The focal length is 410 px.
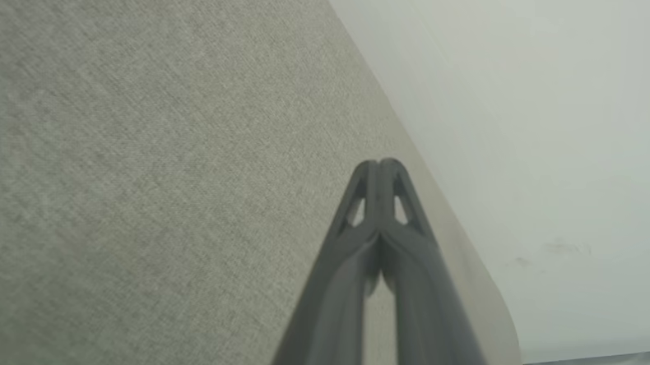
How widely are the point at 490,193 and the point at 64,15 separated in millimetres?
764

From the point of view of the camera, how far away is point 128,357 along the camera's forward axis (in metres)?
0.171

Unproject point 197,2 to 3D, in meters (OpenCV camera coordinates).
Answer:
(-0.073, -0.105, 0.239)

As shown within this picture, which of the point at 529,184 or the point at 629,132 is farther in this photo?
the point at 529,184

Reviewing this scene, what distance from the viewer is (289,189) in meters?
0.260

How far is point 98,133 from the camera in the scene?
0.579ft

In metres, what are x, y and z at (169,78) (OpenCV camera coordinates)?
(-0.075, -0.052, 0.210)

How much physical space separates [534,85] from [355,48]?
0.360m

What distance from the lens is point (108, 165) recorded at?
17.7 centimetres

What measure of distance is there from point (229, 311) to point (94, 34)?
13.8 centimetres

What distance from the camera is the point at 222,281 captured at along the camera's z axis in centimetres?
20.8

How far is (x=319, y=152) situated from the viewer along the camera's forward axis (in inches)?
11.78

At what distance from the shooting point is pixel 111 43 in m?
0.189

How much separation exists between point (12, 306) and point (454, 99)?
2.088 ft

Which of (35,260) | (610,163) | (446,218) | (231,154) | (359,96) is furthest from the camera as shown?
(610,163)

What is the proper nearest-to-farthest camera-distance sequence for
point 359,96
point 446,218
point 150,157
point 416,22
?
point 150,157, point 359,96, point 446,218, point 416,22

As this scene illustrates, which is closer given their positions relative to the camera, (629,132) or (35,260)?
(35,260)

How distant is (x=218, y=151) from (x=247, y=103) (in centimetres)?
4.2

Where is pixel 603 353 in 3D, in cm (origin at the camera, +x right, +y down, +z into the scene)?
(81.2, 51.3, 110.0)

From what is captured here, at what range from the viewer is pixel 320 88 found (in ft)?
1.080

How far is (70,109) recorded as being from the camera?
0.170m

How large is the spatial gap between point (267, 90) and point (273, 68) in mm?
22

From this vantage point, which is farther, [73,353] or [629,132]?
[629,132]
